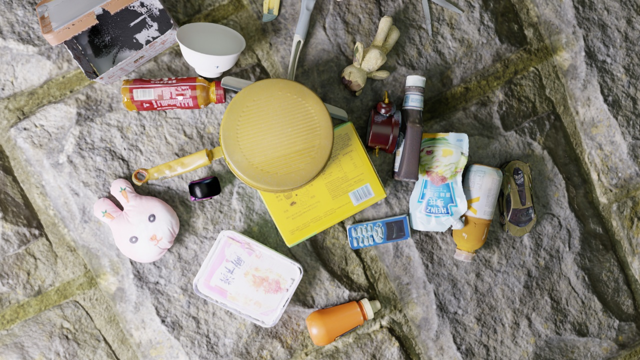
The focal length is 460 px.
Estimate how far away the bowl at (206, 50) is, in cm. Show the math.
Opposite edges: (177, 42), (245, 42)
Physical span ≈ 12.0 cm
Span in pixels = 245 - 177 = 68 px
Depth = focal length × physical span / span in pixels = 460 × 12.0 / 68 = 81.2 cm
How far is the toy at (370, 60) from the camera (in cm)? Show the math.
Opposite edges: (343, 84), (399, 31)
Physical span ≈ 14.3 cm
Span in pixels = √((399 - 343)² + (84 - 31)²) = 77 px
Depth = focal length × physical span / span in pixels = 460 × 14.3 / 77 = 85.4 cm
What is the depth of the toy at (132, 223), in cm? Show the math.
Opposite edges: (98, 199), (164, 254)
Physical span ≈ 15.7 cm
Span in pixels = √((164 - 98)² + (254 - 199)²) = 86 px
Depth = focal length × physical span / span in pixels = 460 × 15.7 / 86 = 84.0 cm
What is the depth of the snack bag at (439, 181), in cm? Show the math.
Opposite edges: (440, 133), (437, 232)
Physical span ≈ 19.0 cm
Span in pixels = √((440 - 437)² + (232 - 133)²) = 99 px
Depth = focal length × physical span / span in pixels = 460 × 19.0 / 99 = 88.3 cm
